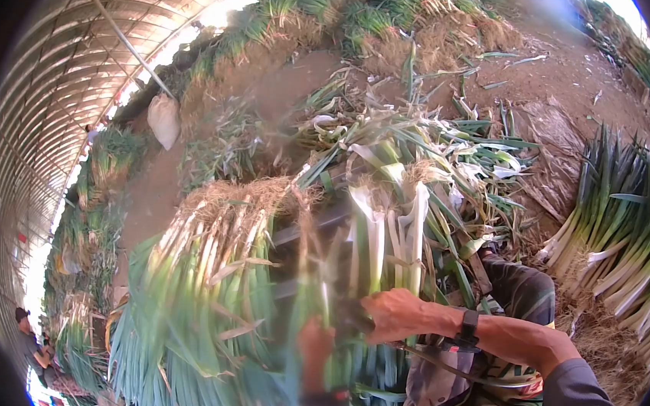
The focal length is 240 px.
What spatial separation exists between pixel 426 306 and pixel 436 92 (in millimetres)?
1243

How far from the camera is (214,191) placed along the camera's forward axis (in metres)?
0.665

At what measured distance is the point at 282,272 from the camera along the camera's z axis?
1.022 meters

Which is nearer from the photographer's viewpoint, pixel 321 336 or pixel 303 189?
pixel 321 336

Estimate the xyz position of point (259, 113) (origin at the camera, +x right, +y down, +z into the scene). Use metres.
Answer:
(-0.474, -0.640, 1.556)

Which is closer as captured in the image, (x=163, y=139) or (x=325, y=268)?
(x=325, y=268)

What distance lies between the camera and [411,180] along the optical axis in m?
0.580

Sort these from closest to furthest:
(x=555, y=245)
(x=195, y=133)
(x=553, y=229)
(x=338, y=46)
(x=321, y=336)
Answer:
(x=321, y=336), (x=555, y=245), (x=553, y=229), (x=338, y=46), (x=195, y=133)

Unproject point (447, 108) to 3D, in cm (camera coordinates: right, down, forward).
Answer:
(64.1, -50.9, 105.3)

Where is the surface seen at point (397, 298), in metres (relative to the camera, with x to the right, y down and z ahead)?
(0.112, 0.149, 0.337)

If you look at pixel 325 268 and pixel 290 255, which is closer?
pixel 325 268

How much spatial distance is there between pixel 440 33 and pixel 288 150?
127.5 centimetres

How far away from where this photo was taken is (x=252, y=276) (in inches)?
24.34

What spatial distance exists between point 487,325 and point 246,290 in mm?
575

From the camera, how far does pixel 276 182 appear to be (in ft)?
2.458

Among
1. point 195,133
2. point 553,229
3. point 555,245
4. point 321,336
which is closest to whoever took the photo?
point 321,336

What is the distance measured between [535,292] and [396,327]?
10.87 inches

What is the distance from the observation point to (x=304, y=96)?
146.0 centimetres

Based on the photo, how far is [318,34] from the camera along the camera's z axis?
1.663 metres

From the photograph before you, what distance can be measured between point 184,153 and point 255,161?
1.002 metres

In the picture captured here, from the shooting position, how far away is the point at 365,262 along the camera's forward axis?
0.555 meters

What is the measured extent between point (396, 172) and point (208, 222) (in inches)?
22.84

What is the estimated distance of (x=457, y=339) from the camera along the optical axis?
10.39 inches
